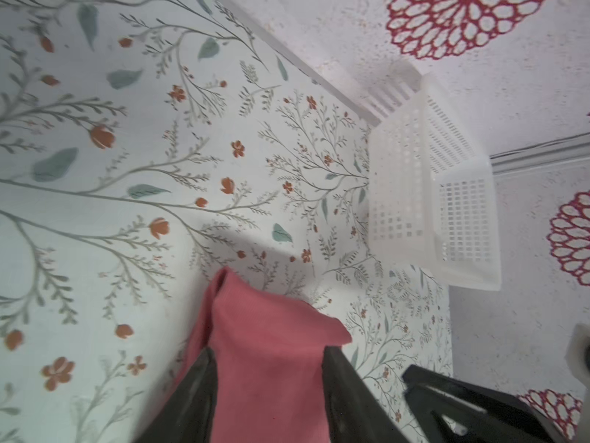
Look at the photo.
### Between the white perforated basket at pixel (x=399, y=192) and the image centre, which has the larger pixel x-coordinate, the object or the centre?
the object

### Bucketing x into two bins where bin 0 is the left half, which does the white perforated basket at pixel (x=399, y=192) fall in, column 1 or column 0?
column 1

